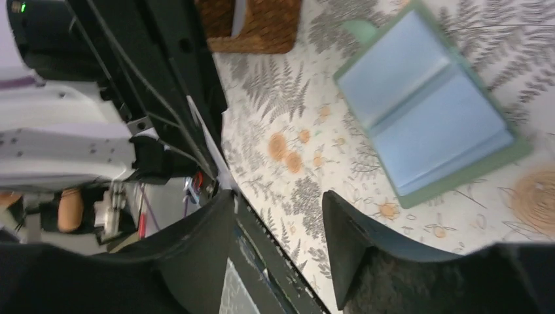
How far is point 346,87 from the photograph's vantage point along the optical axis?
11.51 inches

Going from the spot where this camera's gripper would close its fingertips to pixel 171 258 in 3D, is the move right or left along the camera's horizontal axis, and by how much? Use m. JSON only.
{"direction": "left", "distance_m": 0.025}

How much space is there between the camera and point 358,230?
0.089 metres

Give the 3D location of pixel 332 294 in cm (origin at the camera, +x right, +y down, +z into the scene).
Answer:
(6.2, 15.7, 33.1)

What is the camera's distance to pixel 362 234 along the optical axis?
3.38 inches

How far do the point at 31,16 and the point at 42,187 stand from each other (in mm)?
705

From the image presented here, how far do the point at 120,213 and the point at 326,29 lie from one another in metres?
1.416

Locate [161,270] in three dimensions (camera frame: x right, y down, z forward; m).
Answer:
(-0.025, 0.024, 0.060)

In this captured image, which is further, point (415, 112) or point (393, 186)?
point (393, 186)

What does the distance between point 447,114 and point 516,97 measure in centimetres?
4.3

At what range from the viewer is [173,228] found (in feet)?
0.302

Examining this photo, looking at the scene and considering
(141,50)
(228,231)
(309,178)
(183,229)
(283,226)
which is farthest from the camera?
(283,226)

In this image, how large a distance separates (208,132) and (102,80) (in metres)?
0.164

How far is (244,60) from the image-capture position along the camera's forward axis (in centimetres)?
46.5

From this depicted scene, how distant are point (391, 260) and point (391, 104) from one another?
0.225 m

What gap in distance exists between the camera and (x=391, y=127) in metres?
0.258

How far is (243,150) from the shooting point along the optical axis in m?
0.474

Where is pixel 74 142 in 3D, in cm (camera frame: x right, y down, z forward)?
(-30.3, -2.7, 41.4)

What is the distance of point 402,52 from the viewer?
0.814ft

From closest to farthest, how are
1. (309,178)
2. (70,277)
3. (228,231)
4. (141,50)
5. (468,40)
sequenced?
(70,277) < (228,231) < (141,50) < (468,40) < (309,178)

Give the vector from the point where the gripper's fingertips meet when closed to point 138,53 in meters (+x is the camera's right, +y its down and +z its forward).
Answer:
(-0.082, -0.080, 0.014)

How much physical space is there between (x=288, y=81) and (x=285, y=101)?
27mm

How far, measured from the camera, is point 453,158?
219 mm

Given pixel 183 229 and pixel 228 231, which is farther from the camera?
pixel 228 231

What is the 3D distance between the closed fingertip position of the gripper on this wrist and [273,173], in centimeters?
26.3

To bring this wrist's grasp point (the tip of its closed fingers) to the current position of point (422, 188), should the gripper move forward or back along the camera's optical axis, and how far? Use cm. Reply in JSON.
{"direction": "forward", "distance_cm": 9.2}

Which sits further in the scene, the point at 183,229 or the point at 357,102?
the point at 357,102
